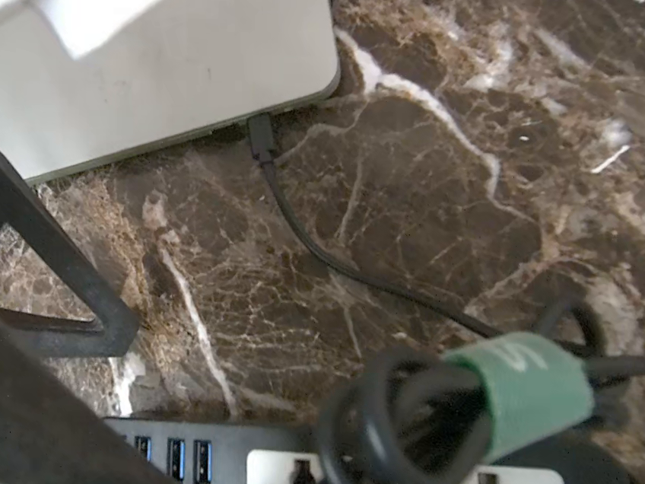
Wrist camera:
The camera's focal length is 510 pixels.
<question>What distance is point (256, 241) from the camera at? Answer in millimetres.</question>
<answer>202</answer>
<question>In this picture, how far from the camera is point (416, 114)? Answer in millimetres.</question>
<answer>204</answer>
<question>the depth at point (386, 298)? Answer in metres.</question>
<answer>0.190</answer>
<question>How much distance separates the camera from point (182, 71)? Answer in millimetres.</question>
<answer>211</answer>
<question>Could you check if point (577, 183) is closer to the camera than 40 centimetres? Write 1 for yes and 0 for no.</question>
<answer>1</answer>
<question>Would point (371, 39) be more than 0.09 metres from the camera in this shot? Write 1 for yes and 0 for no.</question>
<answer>1</answer>
